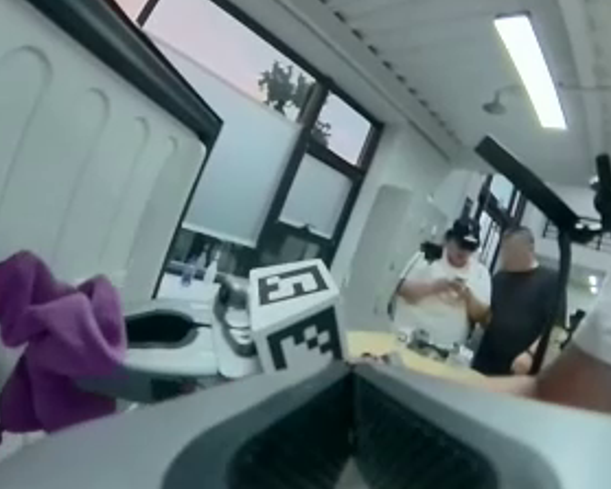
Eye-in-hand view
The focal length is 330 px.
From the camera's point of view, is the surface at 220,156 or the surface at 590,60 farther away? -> The surface at 220,156.
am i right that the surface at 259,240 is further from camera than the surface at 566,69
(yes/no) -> Yes.
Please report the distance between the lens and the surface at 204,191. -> 8.1 ft.
